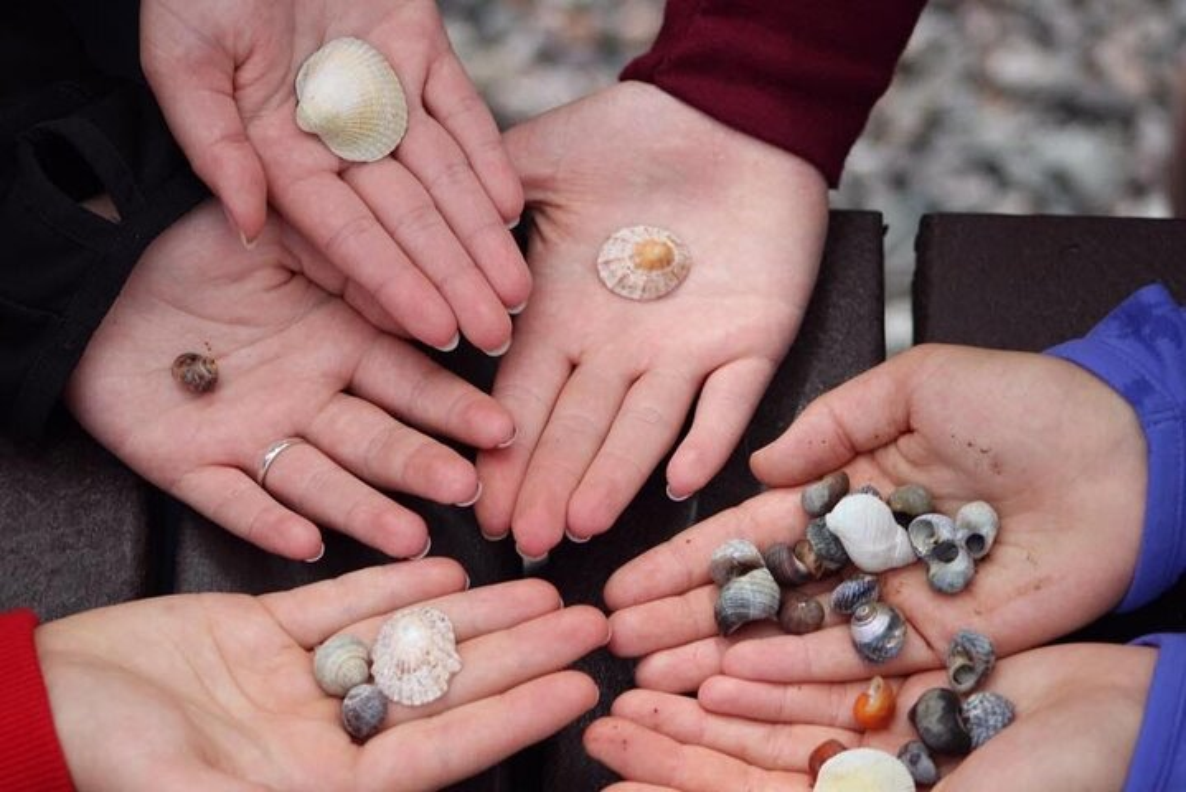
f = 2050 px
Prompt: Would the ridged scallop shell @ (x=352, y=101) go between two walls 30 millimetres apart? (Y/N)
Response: N

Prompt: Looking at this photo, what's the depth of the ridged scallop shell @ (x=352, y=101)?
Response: About 727 millimetres

